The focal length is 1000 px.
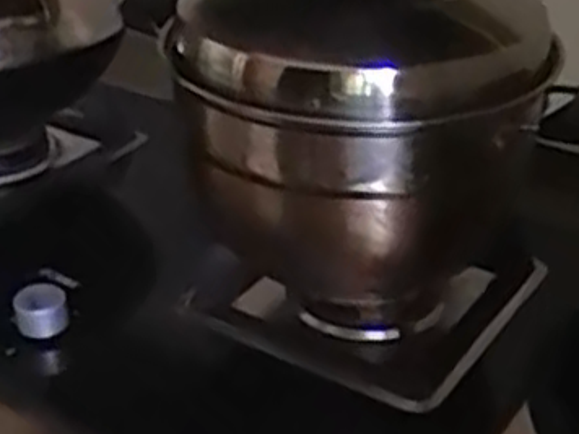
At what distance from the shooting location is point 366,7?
25.03 inches

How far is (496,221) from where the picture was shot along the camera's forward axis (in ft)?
2.53

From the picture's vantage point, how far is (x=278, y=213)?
0.65m

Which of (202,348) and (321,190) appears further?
(202,348)

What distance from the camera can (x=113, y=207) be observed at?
3.485 feet

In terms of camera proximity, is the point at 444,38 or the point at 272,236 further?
the point at 272,236

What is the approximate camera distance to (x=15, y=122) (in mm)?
928

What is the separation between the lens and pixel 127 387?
1.06 meters

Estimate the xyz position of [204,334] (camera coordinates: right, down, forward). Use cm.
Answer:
(-8.8, 12.1, 103.5)

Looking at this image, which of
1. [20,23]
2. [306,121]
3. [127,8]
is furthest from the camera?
[20,23]

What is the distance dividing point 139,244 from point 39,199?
12.2cm

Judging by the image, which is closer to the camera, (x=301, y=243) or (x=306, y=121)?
(x=306, y=121)

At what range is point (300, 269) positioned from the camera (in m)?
0.68

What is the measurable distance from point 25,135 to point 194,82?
35.2cm

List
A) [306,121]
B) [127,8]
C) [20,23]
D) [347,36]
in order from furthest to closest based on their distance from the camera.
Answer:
[20,23]
[127,8]
[347,36]
[306,121]

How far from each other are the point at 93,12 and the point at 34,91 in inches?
3.57

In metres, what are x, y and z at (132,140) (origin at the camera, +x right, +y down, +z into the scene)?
(-0.159, -0.077, 1.028)

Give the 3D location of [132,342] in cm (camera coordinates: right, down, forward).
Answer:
(-16.6, 13.3, 106.6)

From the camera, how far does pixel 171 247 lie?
1.04 metres

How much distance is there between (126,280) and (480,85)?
1.894 ft

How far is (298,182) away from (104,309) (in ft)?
1.65

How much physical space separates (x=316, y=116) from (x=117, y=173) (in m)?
0.51

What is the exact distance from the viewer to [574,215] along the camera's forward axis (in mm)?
917
